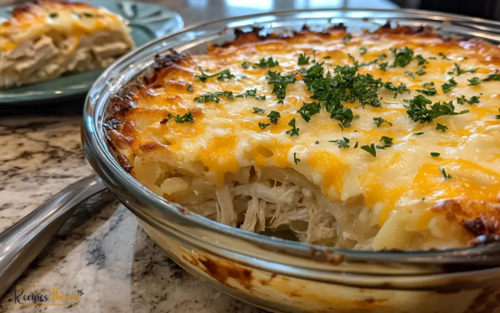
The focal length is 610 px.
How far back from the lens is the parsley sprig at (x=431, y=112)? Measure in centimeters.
~31.7 cm

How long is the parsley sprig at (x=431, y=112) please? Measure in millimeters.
~34 mm

